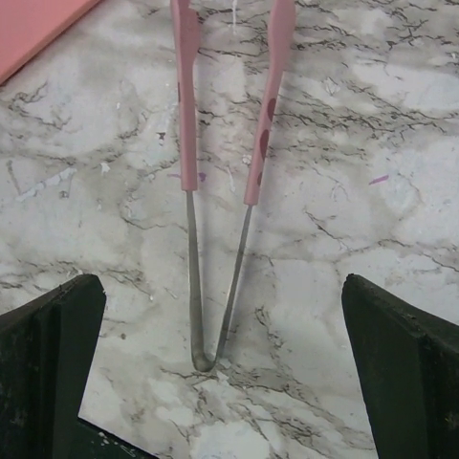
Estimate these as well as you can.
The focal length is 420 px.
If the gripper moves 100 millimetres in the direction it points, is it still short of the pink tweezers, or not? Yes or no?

yes

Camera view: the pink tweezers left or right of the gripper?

In this image, the pink tweezers sits on the gripper's left.

